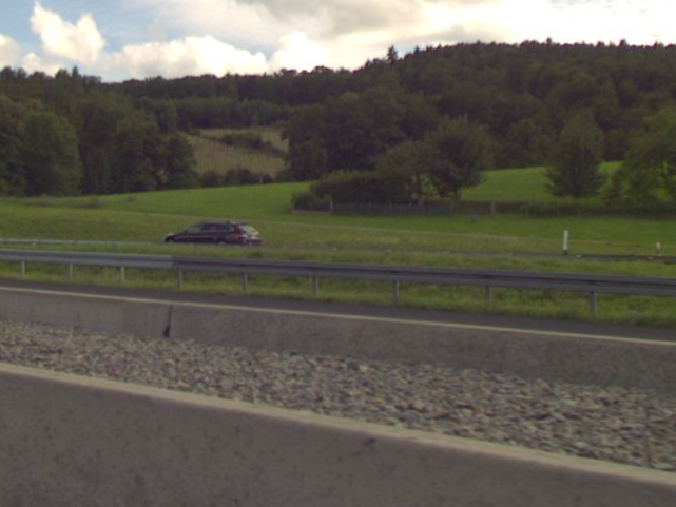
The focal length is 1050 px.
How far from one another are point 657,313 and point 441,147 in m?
60.7

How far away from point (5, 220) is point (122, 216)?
28.4 feet

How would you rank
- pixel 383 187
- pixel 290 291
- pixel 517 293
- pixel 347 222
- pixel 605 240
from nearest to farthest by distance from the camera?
pixel 517 293 < pixel 290 291 < pixel 605 240 < pixel 347 222 < pixel 383 187

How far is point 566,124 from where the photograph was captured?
7871 cm

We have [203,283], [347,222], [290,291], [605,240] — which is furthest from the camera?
[347,222]

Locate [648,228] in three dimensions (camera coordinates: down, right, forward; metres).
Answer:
(-1.64, 19.09, 68.16)

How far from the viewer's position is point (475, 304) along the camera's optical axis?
75.7ft

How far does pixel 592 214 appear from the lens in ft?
244

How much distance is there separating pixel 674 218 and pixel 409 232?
1888cm

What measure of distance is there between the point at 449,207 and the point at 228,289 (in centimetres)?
5675

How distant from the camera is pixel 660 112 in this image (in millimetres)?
78185

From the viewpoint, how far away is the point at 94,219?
72.0 meters

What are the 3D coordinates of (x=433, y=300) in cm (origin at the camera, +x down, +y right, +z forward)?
(99, 207, 2383)

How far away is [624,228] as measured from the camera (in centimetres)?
6839

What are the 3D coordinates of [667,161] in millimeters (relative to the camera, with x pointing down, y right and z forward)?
(-6151, 22149, 74118)

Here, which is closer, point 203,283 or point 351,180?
point 203,283

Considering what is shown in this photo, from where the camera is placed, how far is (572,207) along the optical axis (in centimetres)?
7429

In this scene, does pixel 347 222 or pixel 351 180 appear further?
pixel 351 180

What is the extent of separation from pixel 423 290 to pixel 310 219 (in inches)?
2033

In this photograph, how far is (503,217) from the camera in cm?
7891

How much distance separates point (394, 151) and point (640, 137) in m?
18.1

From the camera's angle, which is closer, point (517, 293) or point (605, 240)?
point (517, 293)

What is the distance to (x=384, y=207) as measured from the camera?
261 ft
